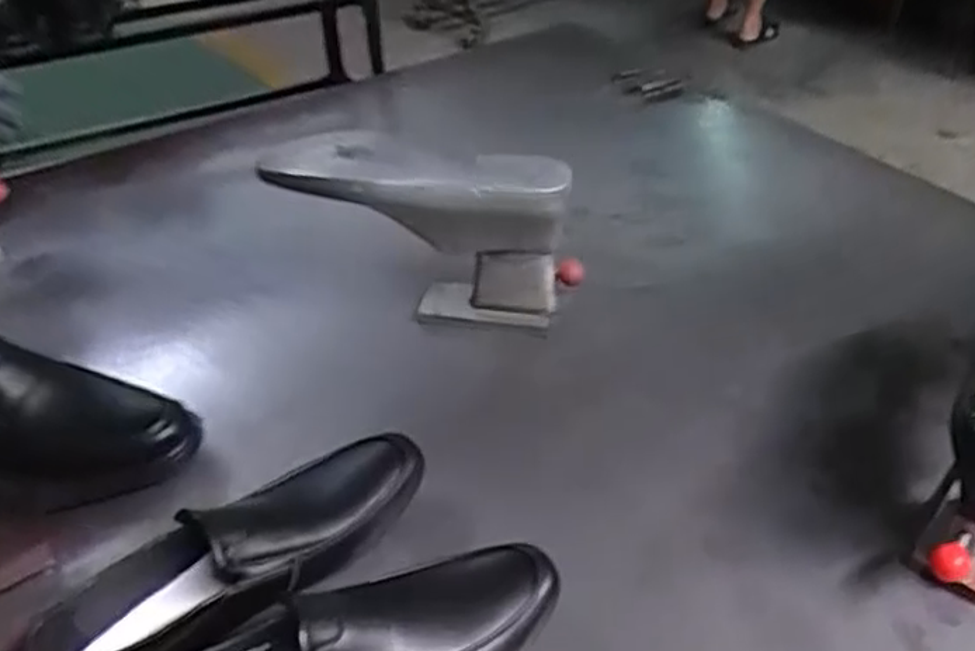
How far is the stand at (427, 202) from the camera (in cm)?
89.1
